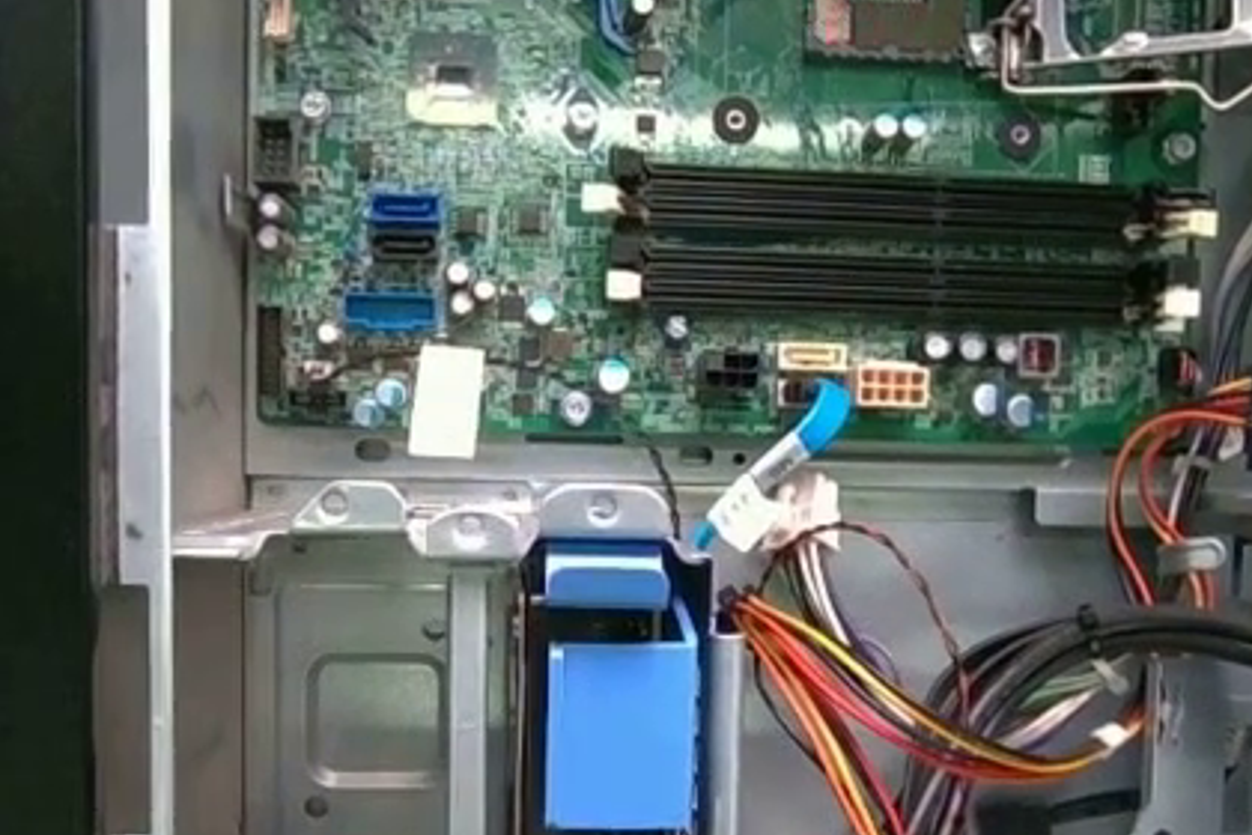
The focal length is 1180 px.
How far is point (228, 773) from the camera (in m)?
0.29
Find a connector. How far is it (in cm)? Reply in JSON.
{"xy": [886, 386], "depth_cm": 30.0}
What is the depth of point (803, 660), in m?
0.26
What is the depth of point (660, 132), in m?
0.30
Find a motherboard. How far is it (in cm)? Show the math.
Position in the image: (633, 117)
Opposite edges: (254, 110), (1199, 129)
Size in the image = sqrt((1199 - 254)^2 + (129 - 110)^2) = 945 px
True size: about 24.6 cm
Depth = focal length * true size / size in the image = 1180 * 24.6 / 945 = 30.7 cm
